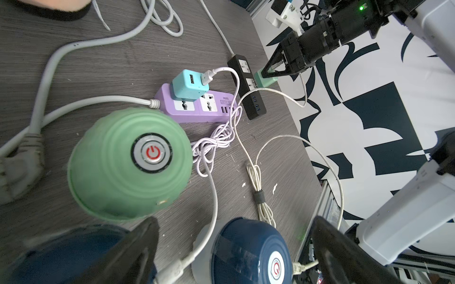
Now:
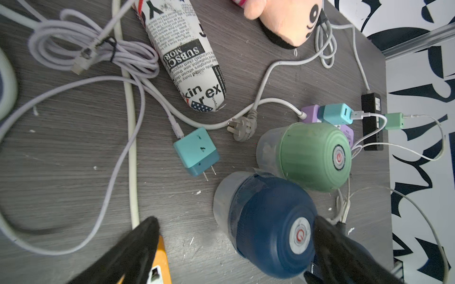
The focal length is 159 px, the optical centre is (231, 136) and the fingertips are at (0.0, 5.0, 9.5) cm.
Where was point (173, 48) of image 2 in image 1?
out of view
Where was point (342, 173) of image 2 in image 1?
[169, 172]
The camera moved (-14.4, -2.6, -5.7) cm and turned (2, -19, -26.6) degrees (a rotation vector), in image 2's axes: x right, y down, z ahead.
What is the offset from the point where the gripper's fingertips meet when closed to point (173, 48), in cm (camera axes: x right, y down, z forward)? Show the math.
Match in image 1: out of view, so can't triangulate
Depth ≈ 16.8 cm
Right of the camera ≈ -6.1 cm
Down from the camera ≈ -8.7 cm
Offset = (right, down, depth) - fingertips = (-6.1, -8.7, 16.8) - (0.0, 5.0, 9.5) = (-6.1, -13.7, 7.3) cm
If I closed now, would that point be between the fingertips? no
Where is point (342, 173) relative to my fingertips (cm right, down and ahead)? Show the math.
Match in image 1: (169, 172)
Lens distortion: small
Corrected for the turn = (169, 172) rotated by (-2, 19, 26.6) degrees = (213, 157)
Disparity in x = 213 - 342 = -129 px
Pixels from centre = 213 - 231 = -18 px
Depth = (focal length × move right - pixels from centre × move ahead) / disparity = (159 × (-14.4) - (-18) × (-5.7)) / (-129) = (-2289.6 - 102.6) / (-129) = -2392.2 / (-129) = 18.5 cm
Right of the camera ≈ 12.8 cm
Down from the camera ≈ 4.0 cm
Offset = (right, down, depth) - fingertips = (12.8, 4.0, 18.5) - (0.0, 5.0, 9.5) = (12.8, -1.0, 9.0) cm
If I closed now, would that point be between the fingertips? no
